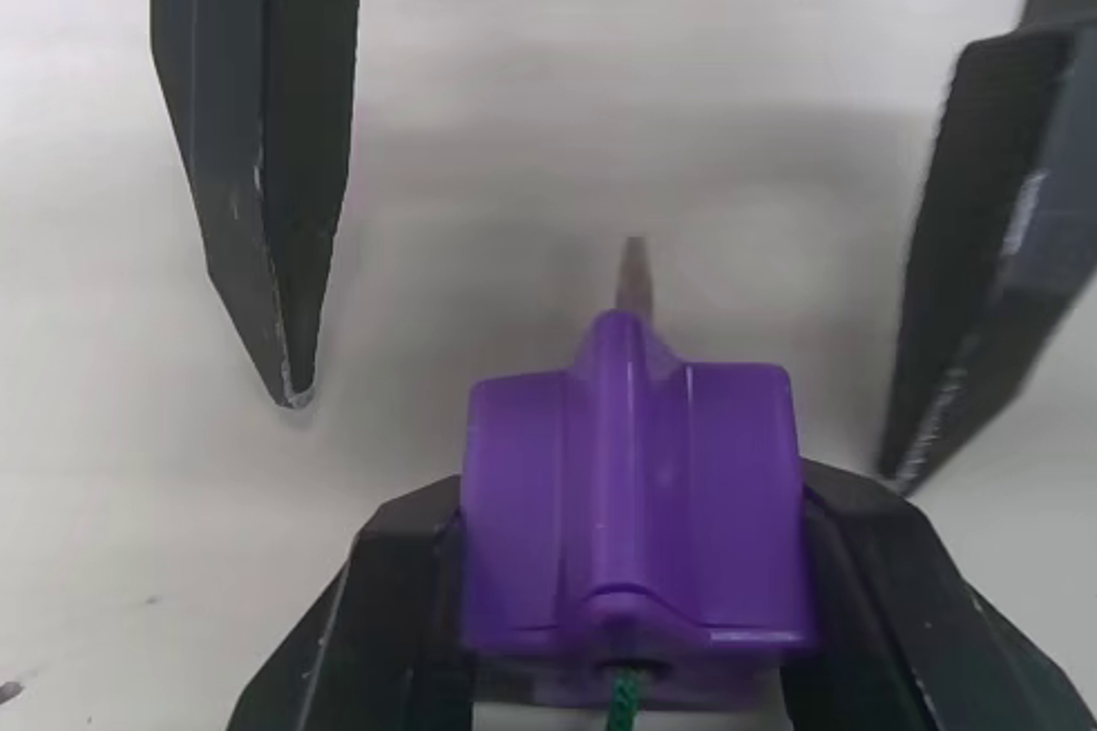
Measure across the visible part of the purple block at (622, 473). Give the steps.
Actual size: about 3.1 cm
Edge pixels: (463, 473), (800, 473)
Size in the image = 800 - 463 = 337 px
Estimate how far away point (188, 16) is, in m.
0.08
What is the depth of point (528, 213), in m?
0.13
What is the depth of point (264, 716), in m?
0.06
